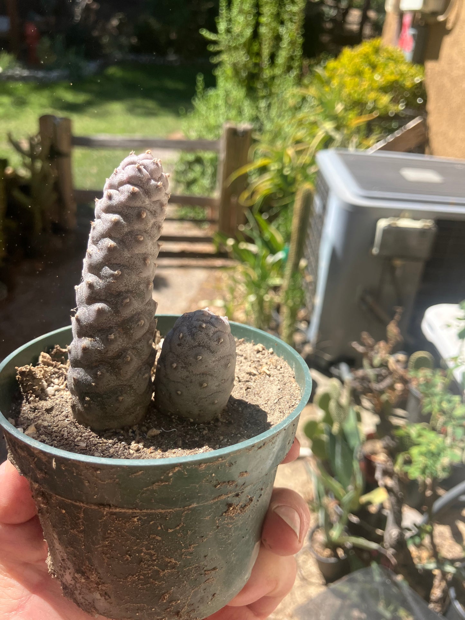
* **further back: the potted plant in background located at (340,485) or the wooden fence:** The wooden fence
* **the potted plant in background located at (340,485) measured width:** 0.7 ft
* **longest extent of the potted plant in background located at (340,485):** 2.1 ft
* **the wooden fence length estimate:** 4.1 ft
